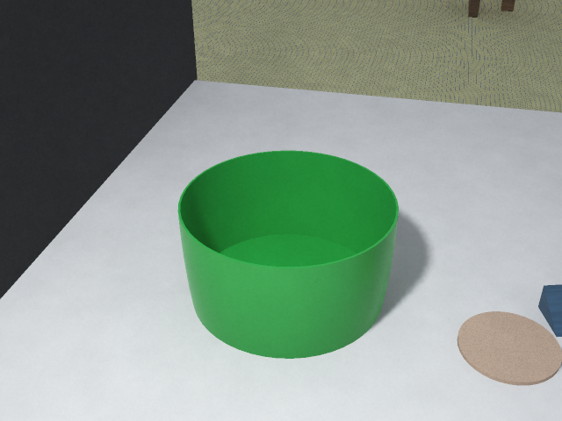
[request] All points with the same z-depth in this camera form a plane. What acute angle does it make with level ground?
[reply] 57 deg
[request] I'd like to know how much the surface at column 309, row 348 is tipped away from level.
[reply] 84 deg
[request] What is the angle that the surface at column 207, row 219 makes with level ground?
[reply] 87 deg
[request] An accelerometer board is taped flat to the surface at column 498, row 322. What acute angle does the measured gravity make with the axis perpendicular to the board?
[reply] 0 deg
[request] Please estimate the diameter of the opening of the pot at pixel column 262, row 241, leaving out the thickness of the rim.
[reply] 20.7 centimeters
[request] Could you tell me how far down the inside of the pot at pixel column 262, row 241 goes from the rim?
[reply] 10.7 centimeters
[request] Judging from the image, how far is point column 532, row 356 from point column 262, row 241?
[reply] 31.4 centimeters
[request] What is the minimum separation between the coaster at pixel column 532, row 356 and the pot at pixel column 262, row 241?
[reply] 7.7 centimeters
